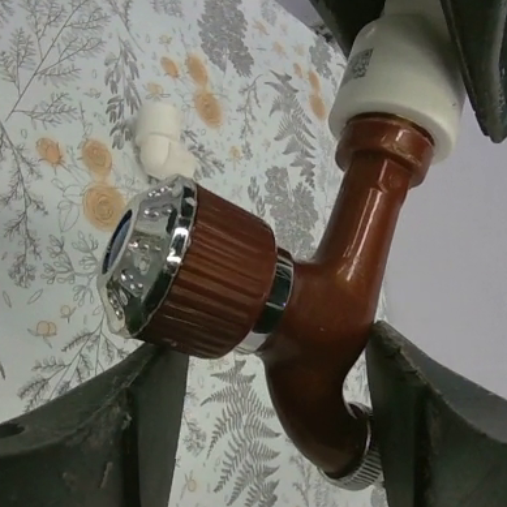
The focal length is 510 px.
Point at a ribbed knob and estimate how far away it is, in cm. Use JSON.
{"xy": [185, 280], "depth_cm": 10.3}
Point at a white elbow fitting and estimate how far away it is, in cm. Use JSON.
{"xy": [403, 72], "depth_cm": 13.3}
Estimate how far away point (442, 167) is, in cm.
72.7
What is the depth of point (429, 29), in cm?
13.7
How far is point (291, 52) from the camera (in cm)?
68.5
